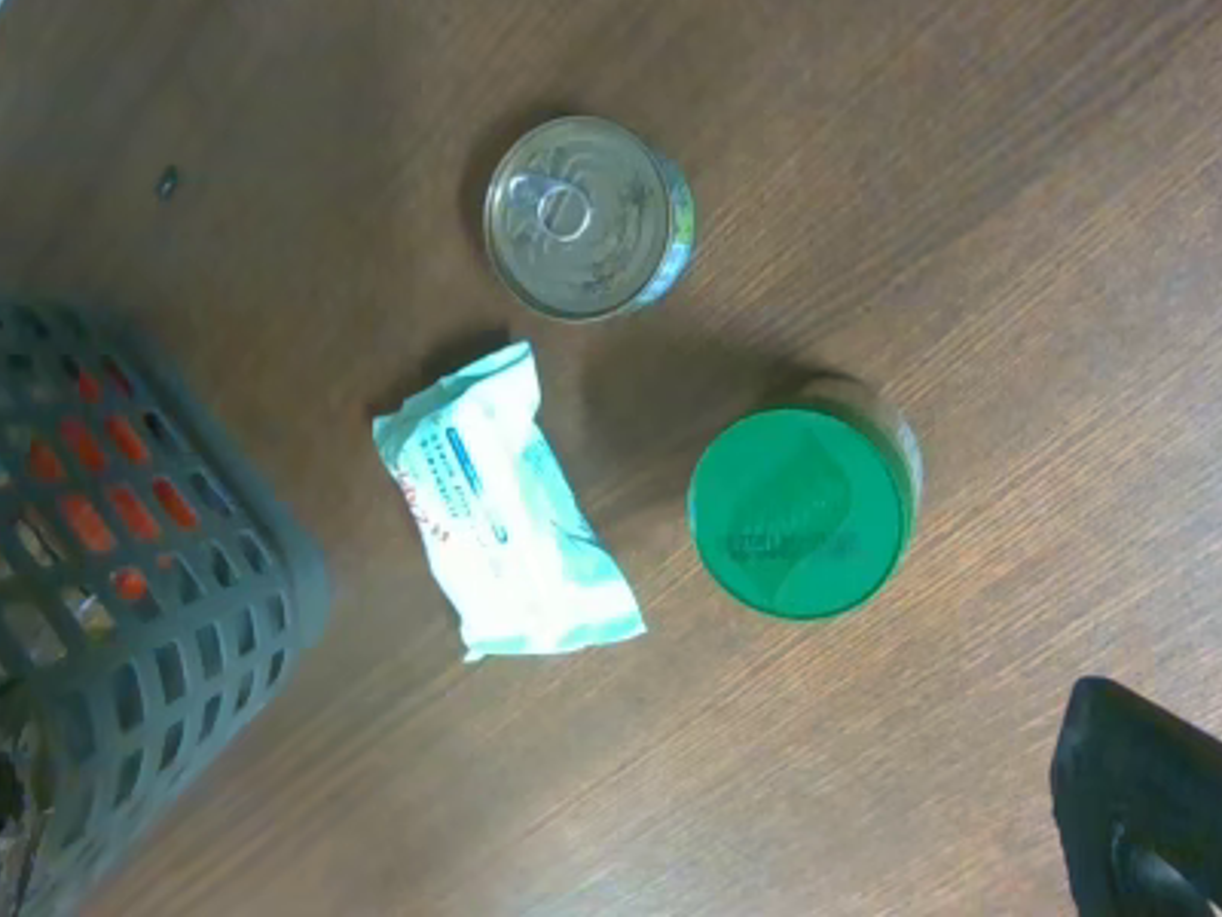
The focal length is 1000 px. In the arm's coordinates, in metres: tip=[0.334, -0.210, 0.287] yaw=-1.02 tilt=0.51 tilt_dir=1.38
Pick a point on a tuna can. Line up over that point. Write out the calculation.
Tuna can: at (591, 215)
Where the gripper would land: (837, 421)
Gap right in the picture ≈ -0.097 m
Gap up in the picture ≈ 0.064 m
Picture right, in the arm's axes = (cos(yaw), sin(yaw)) = (cos(-1.02), sin(-1.02)) = (0.523, -0.852)
Picture up, in the arm's axes = (-sin(yaw), cos(yaw)) = (0.852, 0.523)
Move = gap right × picture right + gap up × picture up = -0.097 × (0.523, -0.852) + 0.064 × (0.852, 0.523) = (0.004, 0.116) m
Goal = tip + move = (0.334, -0.210) + (0.004, 0.116) = (0.338, -0.094) m
Distance to move = √(0.004² + 0.116²) = 0.116 m
Already lined up (within 0.02 m)? 0.116 ≥ 0.02, so no
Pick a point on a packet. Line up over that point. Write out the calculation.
Packet: at (523, 567)
Where the gripper would land: (837, 421)
Gap right in the picture ≈ -0.121 m
Gap up in the picture ≈ -0.070 m
Picture right, in the arm's axes = (cos(yaw), sin(yaw)) = (cos(-1.02), sin(-1.02)) = (0.523, -0.852)
Picture up, in the arm's axes = (-sin(yaw), cos(yaw)) = (0.852, 0.523)
Move = gap right × picture right + gap up × picture up = -0.121 × (0.523, -0.852) + (-0.070) × (0.852, 0.523) = (-0.123, 0.066) m
Goal = tip + move = (0.334, -0.210) + (-0.123, 0.066) = (0.211, -0.144) m
Distance to move = √((-0.123)² + 0.066²) = 0.140 m
Already lined up (within 0.02 m)? 0.140 ≥ 0.02, so no
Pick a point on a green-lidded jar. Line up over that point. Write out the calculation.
Green-lidded jar: at (808, 472)
Where the gripper would land: (837, 421)
Gap right in the picture ≈ -0.009 m
Gap up in the picture ≈ -0.016 m
Picture right, in the arm's axes = (cos(yaw), sin(yaw)) = (cos(-1.02), sin(-1.02)) = (0.523, -0.852)
Picture up, in the arm's axes = (-sin(yaw), cos(yaw)) = (0.852, 0.523)
Move = gap right × picture right + gap up × picture up = -0.009 × (0.523, -0.852) + (-0.016) × (0.852, 0.523) = (-0.018, -0.001) m
Goal = tip + move = (0.334, -0.210) + (-0.018, -0.001) = (0.316, -0.211) m
Distance to move = √((-0.018)² + (-0.001)²) = 0.018 m
Already lined up (within 0.02 m)? 0.018 < 0.02, so yes
